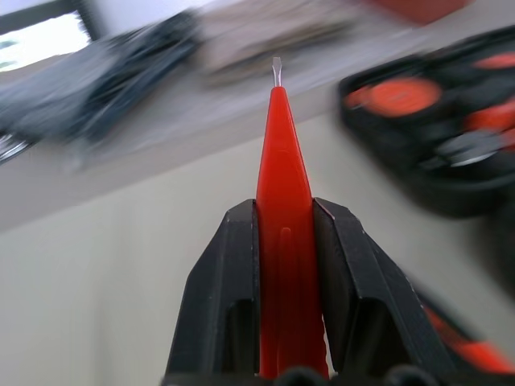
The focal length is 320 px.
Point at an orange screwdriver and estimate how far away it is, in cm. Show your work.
Position in the image: (282, 201)
Opposite edges: (258, 218), (312, 217)
Size in the image = √((312 - 258)² + (218 - 217)²) = 54 px
Real size ≈ 1.5 cm
Distance = focal length · real size / size in the image = 320 · 1.5 / 54 = 8.9 cm
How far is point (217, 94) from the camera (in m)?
0.33
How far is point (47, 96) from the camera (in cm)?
30.5
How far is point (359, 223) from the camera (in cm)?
7.6
